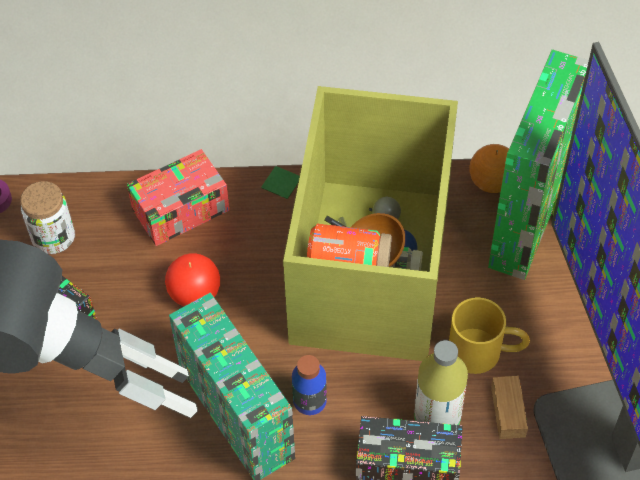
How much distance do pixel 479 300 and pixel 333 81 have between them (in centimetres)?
131.1

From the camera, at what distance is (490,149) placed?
2052mm

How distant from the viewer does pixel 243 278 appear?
2.01 m

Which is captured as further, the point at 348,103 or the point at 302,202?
the point at 348,103

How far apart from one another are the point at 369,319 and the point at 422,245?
22.4 centimetres

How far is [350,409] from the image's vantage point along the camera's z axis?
188.8 centimetres

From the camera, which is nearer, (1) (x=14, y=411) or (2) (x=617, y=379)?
(2) (x=617, y=379)

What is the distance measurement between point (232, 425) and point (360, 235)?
300 millimetres

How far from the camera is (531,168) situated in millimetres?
1786

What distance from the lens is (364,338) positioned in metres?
1.90

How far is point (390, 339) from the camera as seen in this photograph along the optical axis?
1891 millimetres

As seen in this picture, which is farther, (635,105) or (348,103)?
(635,105)

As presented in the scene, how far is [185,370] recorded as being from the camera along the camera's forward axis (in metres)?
1.70

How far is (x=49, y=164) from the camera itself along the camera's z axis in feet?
9.79

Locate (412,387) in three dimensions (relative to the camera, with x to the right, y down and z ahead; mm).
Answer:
(130, 207, 1906)

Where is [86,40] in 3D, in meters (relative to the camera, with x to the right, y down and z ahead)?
(-0.548, -0.469, 3.184)

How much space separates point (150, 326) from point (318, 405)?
0.28 metres

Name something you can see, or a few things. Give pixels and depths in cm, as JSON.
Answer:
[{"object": "block", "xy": [509, 407], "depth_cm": 185.4}]
